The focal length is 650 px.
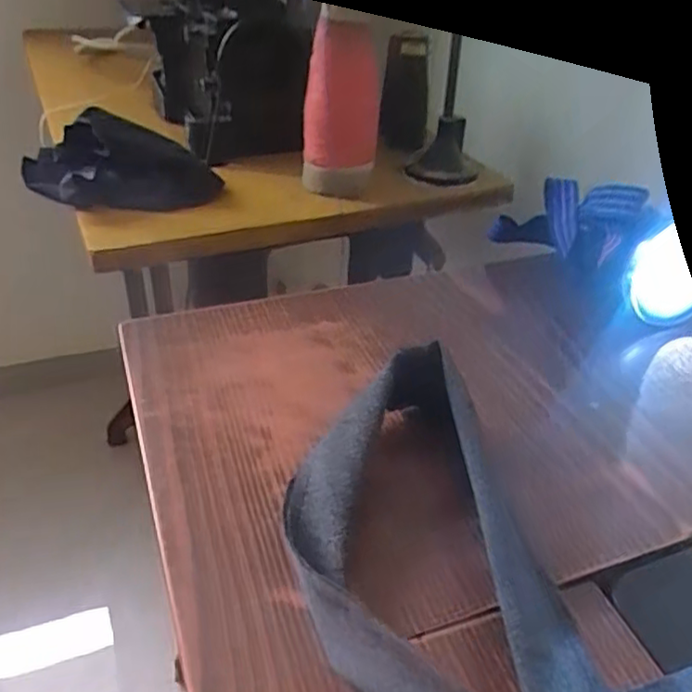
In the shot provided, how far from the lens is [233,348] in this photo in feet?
1.322

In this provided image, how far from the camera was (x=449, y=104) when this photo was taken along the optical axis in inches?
24.47

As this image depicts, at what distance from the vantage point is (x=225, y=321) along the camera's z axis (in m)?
0.422

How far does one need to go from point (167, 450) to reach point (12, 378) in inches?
49.36

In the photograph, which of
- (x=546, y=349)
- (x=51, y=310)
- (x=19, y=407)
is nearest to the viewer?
(x=546, y=349)

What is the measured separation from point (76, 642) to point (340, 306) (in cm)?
197.2

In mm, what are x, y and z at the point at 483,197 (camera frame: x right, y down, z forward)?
(132, -142, 625)

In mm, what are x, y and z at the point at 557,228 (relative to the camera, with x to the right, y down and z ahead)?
(155, -86, 478)

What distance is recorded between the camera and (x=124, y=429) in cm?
132.7

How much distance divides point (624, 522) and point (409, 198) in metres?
0.379

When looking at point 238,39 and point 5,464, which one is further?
point 5,464

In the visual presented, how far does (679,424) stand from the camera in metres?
0.369

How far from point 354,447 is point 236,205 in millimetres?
355

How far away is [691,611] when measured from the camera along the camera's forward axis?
0.285m

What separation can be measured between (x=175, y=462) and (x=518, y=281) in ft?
0.912

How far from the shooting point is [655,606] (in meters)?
0.286

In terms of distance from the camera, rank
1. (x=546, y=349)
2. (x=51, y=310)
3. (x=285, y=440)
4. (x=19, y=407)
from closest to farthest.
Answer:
(x=285, y=440), (x=546, y=349), (x=51, y=310), (x=19, y=407)

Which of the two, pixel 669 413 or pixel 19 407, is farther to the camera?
pixel 19 407

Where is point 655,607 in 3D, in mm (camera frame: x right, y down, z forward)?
(135, 114, 285)

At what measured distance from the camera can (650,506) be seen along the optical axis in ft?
1.051

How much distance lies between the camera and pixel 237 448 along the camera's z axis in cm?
33.5

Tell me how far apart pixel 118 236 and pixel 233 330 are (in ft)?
0.558

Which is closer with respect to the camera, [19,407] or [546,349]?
[546,349]
